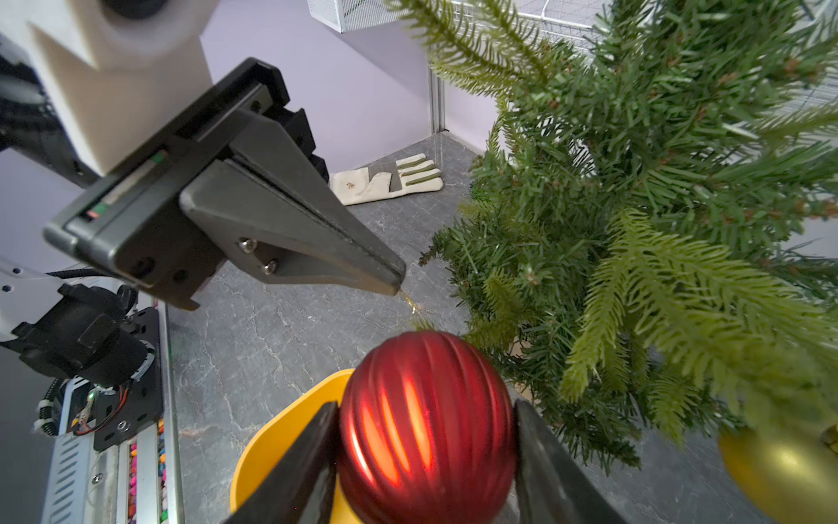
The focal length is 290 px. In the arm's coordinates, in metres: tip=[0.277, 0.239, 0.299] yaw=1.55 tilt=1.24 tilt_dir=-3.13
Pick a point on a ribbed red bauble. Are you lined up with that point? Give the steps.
Ribbed red bauble: pixel (426, 461)
Where the gripper would land if it went straight down: (423, 422)
Gap right in the picture ≈ 0.002 m
Gap up in the picture ≈ -0.014 m
Picture right, in the arm's axes = (cos(yaw), sin(yaw)) = (cos(1.55), sin(1.55)) = (0.021, 1.000)
Picture up, in the arm's axes = (-sin(yaw), cos(yaw)) = (-1.000, 0.021)
Move = gap right * picture right + gap up * picture up = 0.002 * (0.021, 1.000) + (-0.014) * (-1.000, 0.021) = (0.014, 0.002) m
New position = tip + move = (0.277, 0.239) + (0.014, 0.002) = (0.291, 0.241) m
Distance to move = sqrt(0.014^2 + 0.002^2) = 0.014 m
Lined up (within 0.02 m)? 0.014 < 0.02, so yes
